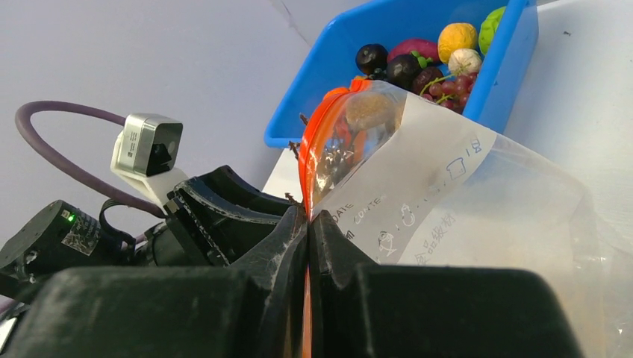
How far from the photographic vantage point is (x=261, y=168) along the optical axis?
2.608 feet

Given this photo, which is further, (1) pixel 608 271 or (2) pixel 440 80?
(2) pixel 440 80

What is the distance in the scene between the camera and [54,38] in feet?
1.753

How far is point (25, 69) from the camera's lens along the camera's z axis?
51.8 centimetres

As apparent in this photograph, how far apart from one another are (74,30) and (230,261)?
0.575 metres

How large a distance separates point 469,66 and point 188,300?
509mm

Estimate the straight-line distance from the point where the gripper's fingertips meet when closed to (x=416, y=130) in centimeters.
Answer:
6.8

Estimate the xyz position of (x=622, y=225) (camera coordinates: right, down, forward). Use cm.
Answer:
(27.5, 4.3, 28.4)

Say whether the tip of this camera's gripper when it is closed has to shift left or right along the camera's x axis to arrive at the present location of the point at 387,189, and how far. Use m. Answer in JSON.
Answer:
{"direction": "right", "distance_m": 0.038}

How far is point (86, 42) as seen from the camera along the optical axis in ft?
1.841

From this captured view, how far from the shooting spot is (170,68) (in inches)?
25.57

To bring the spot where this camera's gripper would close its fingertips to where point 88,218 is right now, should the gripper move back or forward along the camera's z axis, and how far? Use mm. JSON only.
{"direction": "forward", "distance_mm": 87}

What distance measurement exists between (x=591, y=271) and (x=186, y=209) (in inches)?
13.58

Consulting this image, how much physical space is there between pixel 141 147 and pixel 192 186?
0.160 ft

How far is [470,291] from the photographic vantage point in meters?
0.033

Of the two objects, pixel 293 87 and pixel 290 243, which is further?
pixel 293 87

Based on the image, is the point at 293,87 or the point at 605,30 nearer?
the point at 605,30

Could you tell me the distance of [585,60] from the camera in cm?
38.1

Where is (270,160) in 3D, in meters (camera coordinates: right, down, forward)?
(-0.109, -0.042, 0.809)

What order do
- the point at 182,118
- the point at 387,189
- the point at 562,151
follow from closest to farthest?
the point at 387,189 < the point at 562,151 < the point at 182,118

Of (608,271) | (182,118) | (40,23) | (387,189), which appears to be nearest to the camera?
(387,189)

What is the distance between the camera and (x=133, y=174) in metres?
0.230

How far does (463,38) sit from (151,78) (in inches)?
22.21

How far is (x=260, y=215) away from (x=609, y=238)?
0.309m

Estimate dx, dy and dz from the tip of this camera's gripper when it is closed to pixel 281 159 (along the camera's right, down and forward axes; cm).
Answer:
(-7.6, -6.2, 61.6)

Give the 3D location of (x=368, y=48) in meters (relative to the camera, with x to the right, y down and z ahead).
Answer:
(0.104, -0.249, 0.616)

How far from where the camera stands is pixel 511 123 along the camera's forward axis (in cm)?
40.6
